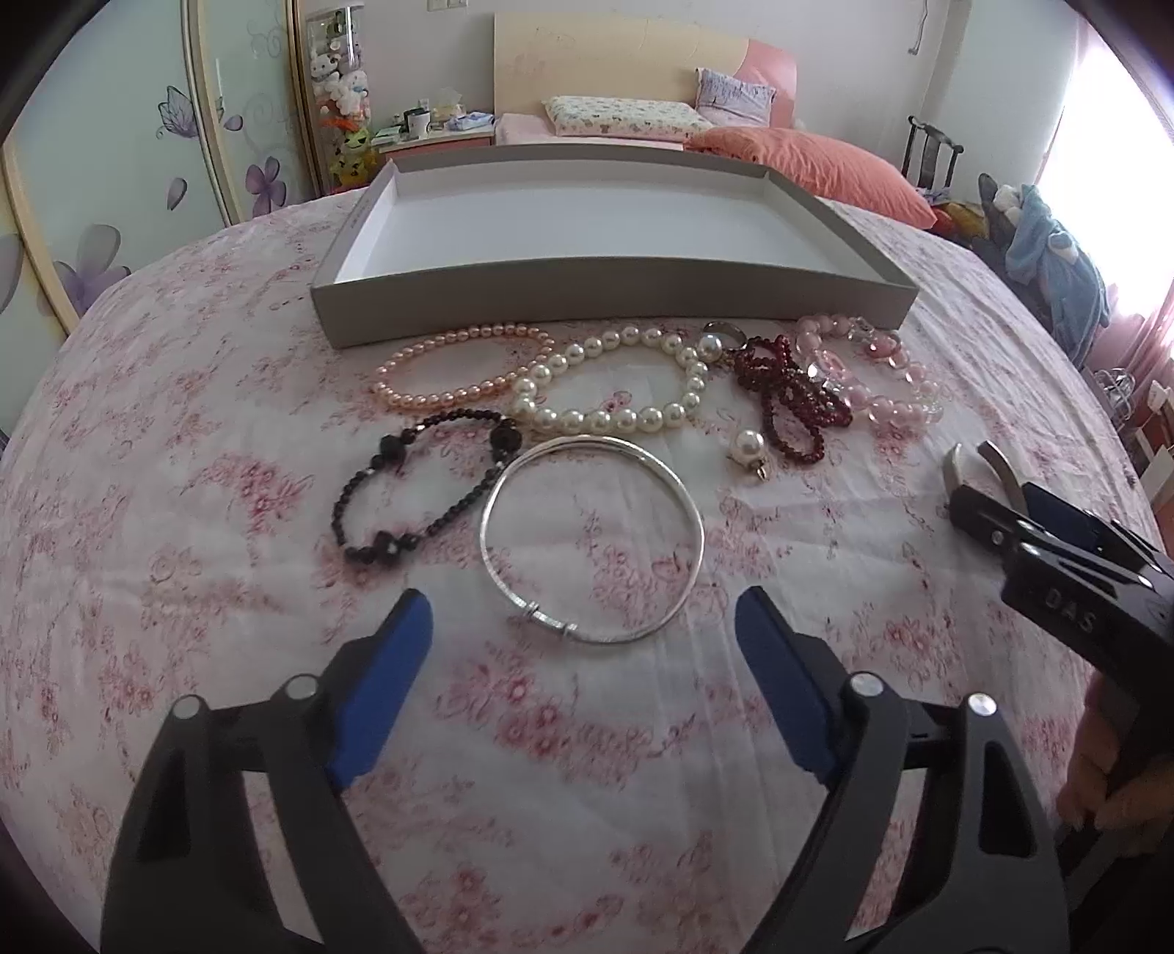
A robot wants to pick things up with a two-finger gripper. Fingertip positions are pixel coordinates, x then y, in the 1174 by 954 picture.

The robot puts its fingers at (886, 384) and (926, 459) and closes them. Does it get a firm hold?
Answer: Yes

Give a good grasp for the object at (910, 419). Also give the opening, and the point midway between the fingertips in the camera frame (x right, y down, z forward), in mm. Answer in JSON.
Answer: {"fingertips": [[895, 396], [919, 445]], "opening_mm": 32, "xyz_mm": [158, -29, 179]}

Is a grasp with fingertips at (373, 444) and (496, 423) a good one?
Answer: No

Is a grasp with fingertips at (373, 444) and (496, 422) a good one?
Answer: No

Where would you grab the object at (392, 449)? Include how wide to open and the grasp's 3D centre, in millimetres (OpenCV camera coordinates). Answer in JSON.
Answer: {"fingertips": [[411, 412], [440, 471]], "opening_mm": 31, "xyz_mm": [-57, -14, 153]}

